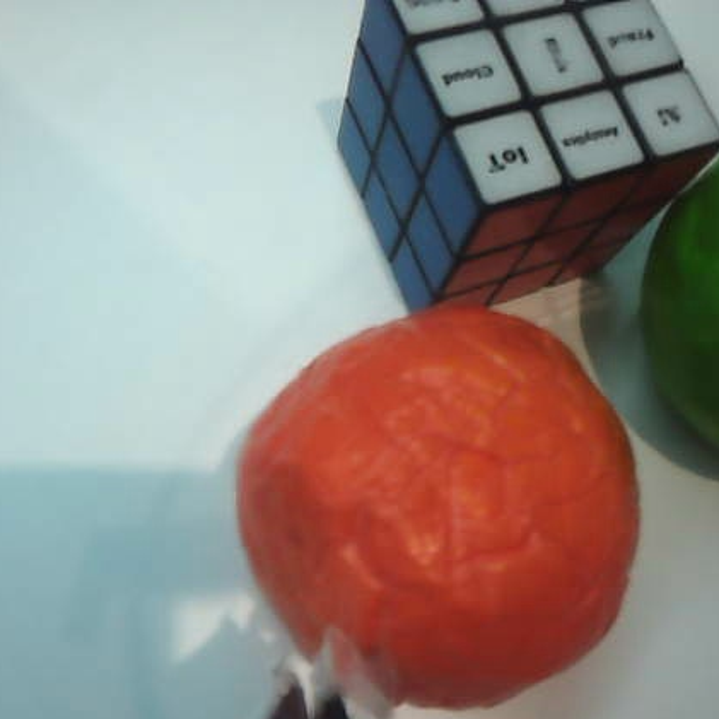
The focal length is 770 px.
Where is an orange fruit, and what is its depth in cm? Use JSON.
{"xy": [439, 502], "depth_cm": 11.2}
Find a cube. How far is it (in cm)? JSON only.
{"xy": [523, 130], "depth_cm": 14.8}
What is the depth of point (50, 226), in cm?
18.5
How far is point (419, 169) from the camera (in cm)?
16.1
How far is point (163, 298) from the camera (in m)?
0.18
